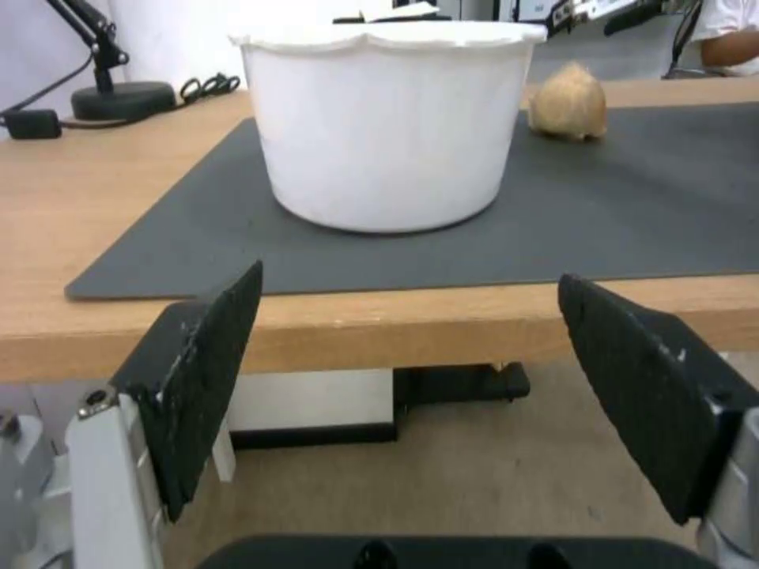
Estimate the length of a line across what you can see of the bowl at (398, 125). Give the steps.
Real size ≈ 17.3 cm
Opposite edges: (255, 120), (513, 130)
Size in the image = √((513 - 255)² + (130 - 120)²) = 258 px
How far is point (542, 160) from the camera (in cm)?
37.0
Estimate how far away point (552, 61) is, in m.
2.83
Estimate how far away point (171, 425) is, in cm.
7.8
